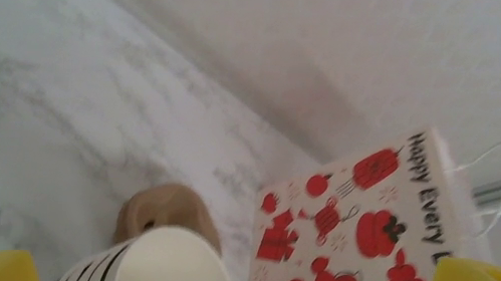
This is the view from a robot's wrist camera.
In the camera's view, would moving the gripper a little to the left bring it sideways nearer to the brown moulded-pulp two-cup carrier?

yes

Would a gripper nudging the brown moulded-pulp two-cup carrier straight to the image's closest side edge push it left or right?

left

